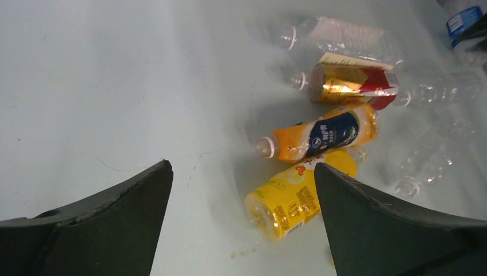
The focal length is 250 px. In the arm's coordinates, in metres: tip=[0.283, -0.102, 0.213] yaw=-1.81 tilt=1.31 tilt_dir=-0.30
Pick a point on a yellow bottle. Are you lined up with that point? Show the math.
Yellow bottle: pixel (293, 198)
Spot straight below the gripper: (208, 212)
Error right in the picture: about 0.098 m
Error up in the picture: about 0.012 m
Picture right, in the arm's axes = (cos(yaw), sin(yaw)) = (cos(-1.81), sin(-1.81)) = (-0.237, -0.972)
Picture up, in the arm's axes = (-sin(yaw), cos(yaw)) = (0.972, -0.237)
Move = error right * picture right + error up * picture up = 0.098 * (-0.237, -0.972) + 0.012 * (0.972, -0.237) = (-0.012, -0.098) m
New position = tip + move = (0.283, -0.102) + (-0.012, -0.098) = (0.271, -0.200) m
Distance to move = sqrt((-0.012)^2 + (-0.098)^2) = 0.099 m
Lined up (within 0.02 m)? 0.099 >= 0.02, so no
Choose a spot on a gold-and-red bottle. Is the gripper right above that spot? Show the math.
Gold-and-red bottle: pixel (351, 83)
Spot straight below the gripper: (208, 212)
Error right in the picture: about 0.216 m
Error up in the picture: about 0.202 m
Picture right, in the arm's axes = (cos(yaw), sin(yaw)) = (cos(-1.81), sin(-1.81)) = (-0.237, -0.972)
Picture up, in the arm's axes = (-sin(yaw), cos(yaw)) = (0.972, -0.237)
Move = error right * picture right + error up * picture up = 0.216 * (-0.237, -0.972) + 0.202 * (0.972, -0.237) = (0.145, -0.258) m
New position = tip + move = (0.283, -0.102) + (0.145, -0.258) = (0.428, -0.360) m
Distance to move = sqrt(0.145^2 + (-0.258)^2) = 0.296 m
Lined up (within 0.02 m)? 0.296 >= 0.02, so no
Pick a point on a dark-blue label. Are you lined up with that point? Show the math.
Dark-blue label: pixel (321, 135)
Spot straight below the gripper: (208, 212)
Error right in the picture: about 0.150 m
Error up in the picture: about 0.102 m
Picture right, in the arm's axes = (cos(yaw), sin(yaw)) = (cos(-1.81), sin(-1.81)) = (-0.237, -0.972)
Picture up, in the arm's axes = (-sin(yaw), cos(yaw)) = (0.972, -0.237)
Move = error right * picture right + error up * picture up = 0.150 * (-0.237, -0.972) + 0.102 * (0.972, -0.237) = (0.064, -0.170) m
New position = tip + move = (0.283, -0.102) + (0.064, -0.170) = (0.347, -0.272) m
Distance to move = sqrt(0.064^2 + (-0.170)^2) = 0.182 m
Lined up (within 0.02 m)? 0.182 >= 0.02, so no
